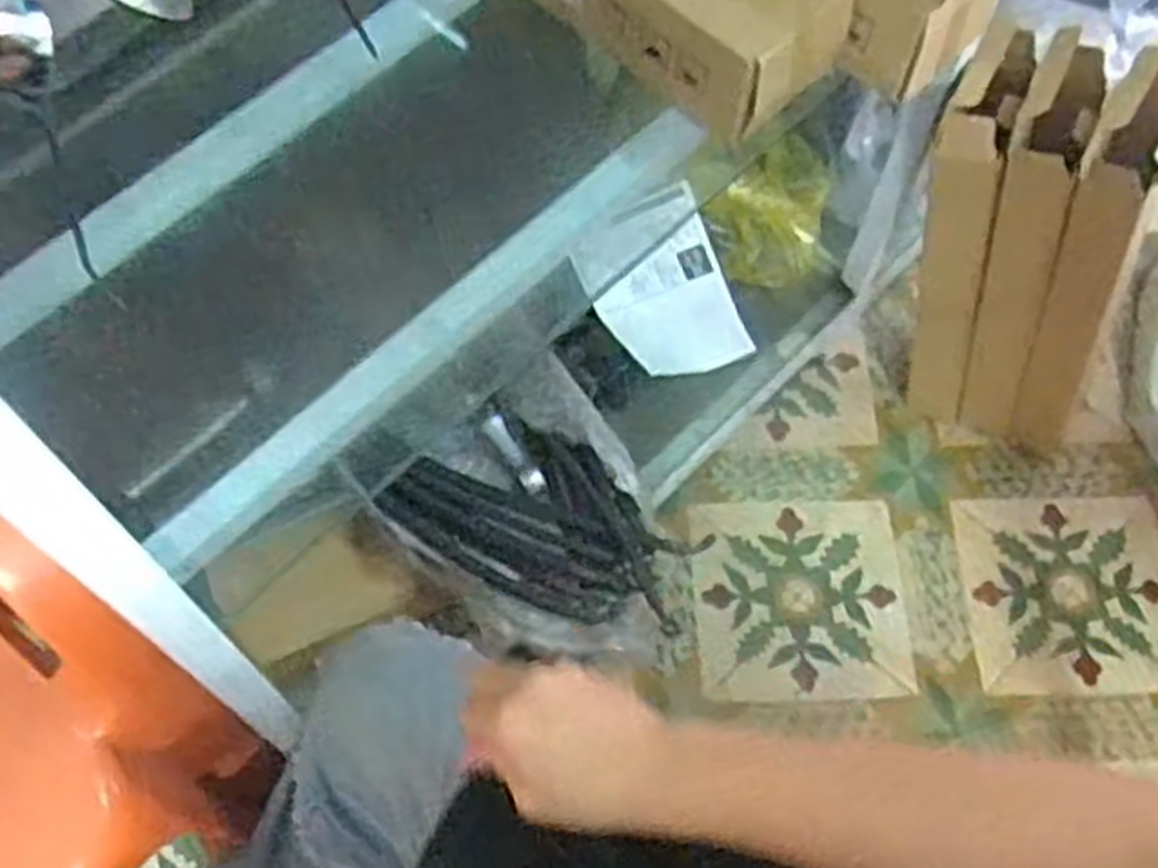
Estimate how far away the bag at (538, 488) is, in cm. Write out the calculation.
Edge pixels: (474, 394), (653, 667)
Real span ≈ 29.1 cm
Span in the image = √((653 − 474)² + (667 − 394)²) = 326 px
Focal length ≈ 1080 px
Depth = focal length × real span / span in the image = 1080 × 29.1 / 326 = 96.4 cm
